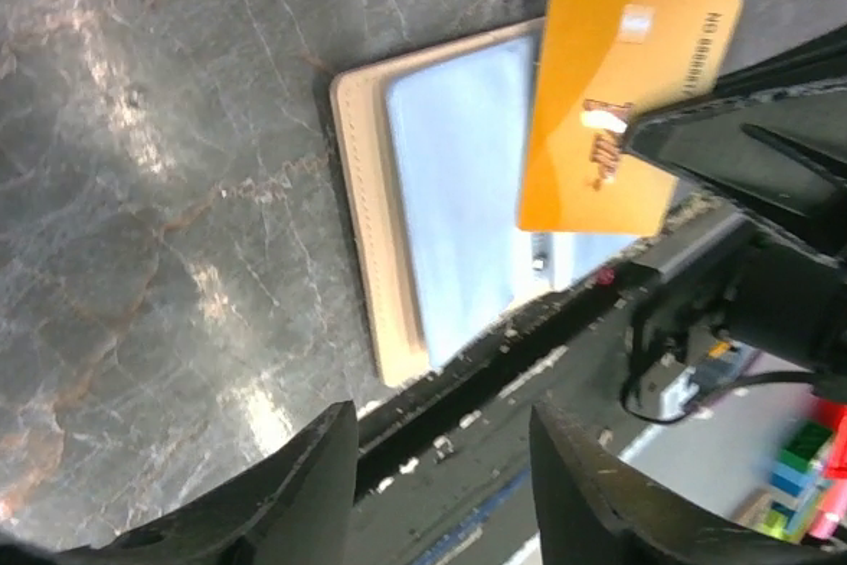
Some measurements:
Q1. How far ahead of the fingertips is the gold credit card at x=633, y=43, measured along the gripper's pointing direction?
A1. Still 10.4 centimeters.

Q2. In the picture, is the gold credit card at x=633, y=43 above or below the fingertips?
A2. The gold credit card at x=633, y=43 appears above the fingertips in the picture.

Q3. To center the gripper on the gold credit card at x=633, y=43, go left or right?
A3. It's right for the gold credit card at x=633, y=43.

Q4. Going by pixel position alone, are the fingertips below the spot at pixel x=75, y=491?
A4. No.

